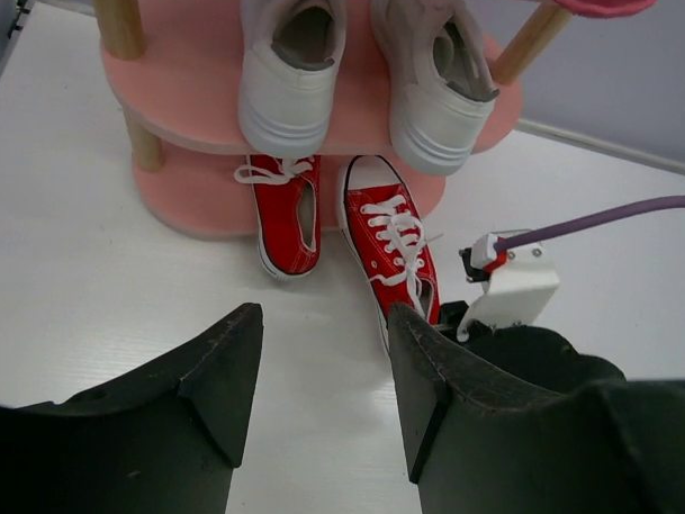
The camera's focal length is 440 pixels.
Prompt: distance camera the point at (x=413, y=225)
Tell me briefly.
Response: Measured from the camera, the point at (x=413, y=225) is 46 centimeters away.

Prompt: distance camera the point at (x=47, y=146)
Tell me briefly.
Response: Measured from the camera, the point at (x=47, y=146) is 49 centimeters away.

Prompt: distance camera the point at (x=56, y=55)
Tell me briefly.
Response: Measured from the camera, the point at (x=56, y=55) is 54 centimeters away.

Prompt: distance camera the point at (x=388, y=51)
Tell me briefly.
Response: Measured from the camera, the point at (x=388, y=51) is 39 centimeters away.

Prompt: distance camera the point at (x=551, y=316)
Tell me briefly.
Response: Measured from the camera, the point at (x=551, y=316) is 61 centimeters away.

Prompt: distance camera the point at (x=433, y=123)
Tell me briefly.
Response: Measured from the camera, the point at (x=433, y=123) is 34 centimeters away.

